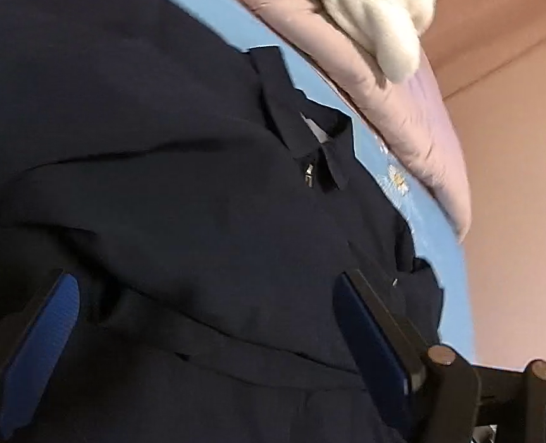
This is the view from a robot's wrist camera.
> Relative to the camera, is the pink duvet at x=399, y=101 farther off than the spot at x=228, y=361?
Yes.
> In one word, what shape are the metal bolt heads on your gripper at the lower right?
Round
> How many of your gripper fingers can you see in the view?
Two gripper fingers are visible.
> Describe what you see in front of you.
A dark garment with a collar and a zip is spread over a light blue surface and fills most of the view. Behind it are a pink padded edge and part of a fluffy white object, with a pinkish-beige surface at the right. My gripper's fingers, with blue inner faces, reach in at the bottom.
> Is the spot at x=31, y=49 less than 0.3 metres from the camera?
Yes.
